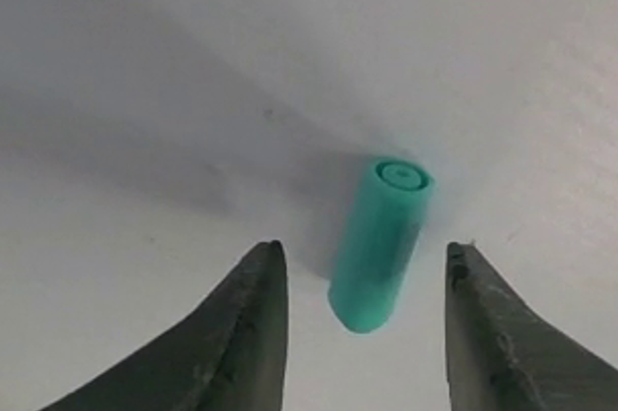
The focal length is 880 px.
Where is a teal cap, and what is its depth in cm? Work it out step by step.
Position in the image: (391, 208)
Edges: (351, 328), (405, 161)
Size in the image = sqrt((405 - 351)**2 + (328 - 161)**2) = 176 px
Real size ~ 3.2 cm
Distance from the camera = focal length * real size / size in the image = 880 * 3.2 / 176 = 16.0 cm
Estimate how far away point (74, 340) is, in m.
0.175
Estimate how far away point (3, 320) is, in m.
0.173
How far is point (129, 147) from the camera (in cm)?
15.2
